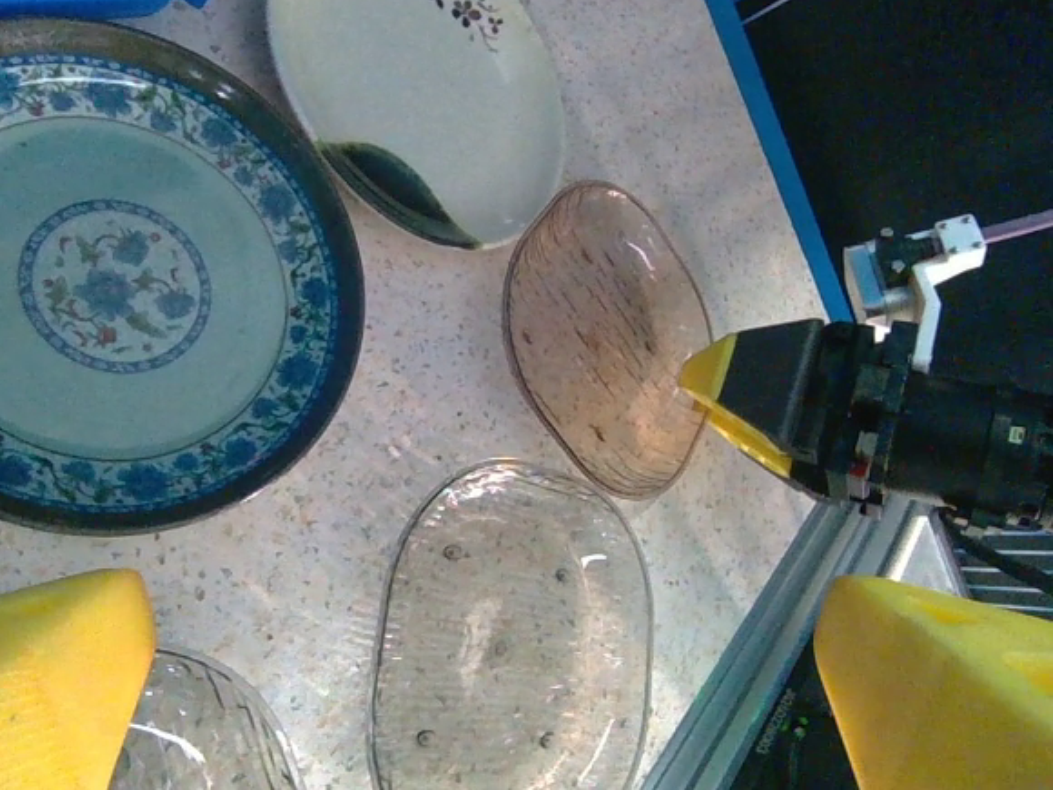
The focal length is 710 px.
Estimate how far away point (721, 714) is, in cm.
36.7
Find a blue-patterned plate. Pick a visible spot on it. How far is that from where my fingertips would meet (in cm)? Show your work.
Where the fingertips would meet: pixel (481, 613), depth ≈ 9.3 cm
Blue-patterned plate: pixel (127, 298), depth ≈ 21.4 cm
Ahead = object depth - fingertip depth = 21.4 - 9.3 = 12.1 cm
Right of the fingertips ≈ -10.6 cm
Down from the fingertips ≈ -5.1 cm
Total distance = sqrt(ahead^2 + right^2 + down^2) = sqrt(12.1^2 + (-10.6)^2 + (-5.1)^2) = 16.9 cm
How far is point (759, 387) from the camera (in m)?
0.317
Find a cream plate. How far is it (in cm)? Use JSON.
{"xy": [418, 71], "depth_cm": 31.2}
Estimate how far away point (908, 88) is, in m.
0.498
